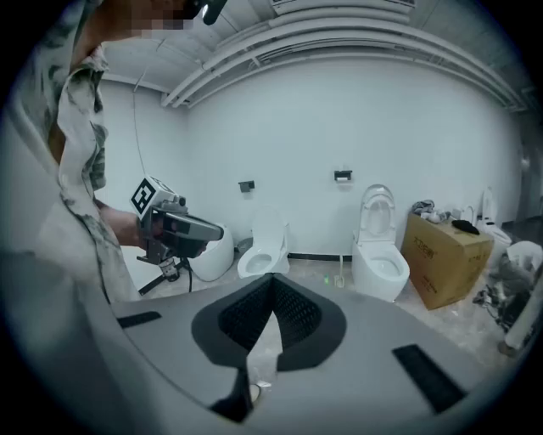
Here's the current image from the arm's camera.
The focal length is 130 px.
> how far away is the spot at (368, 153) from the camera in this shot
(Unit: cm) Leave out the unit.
111.9
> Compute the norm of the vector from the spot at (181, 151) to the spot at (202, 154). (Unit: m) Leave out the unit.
0.366
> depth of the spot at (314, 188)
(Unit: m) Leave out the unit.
1.414
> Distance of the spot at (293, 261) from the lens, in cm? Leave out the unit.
171.9
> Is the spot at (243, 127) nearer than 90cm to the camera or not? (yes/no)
No
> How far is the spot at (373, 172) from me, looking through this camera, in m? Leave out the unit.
1.153
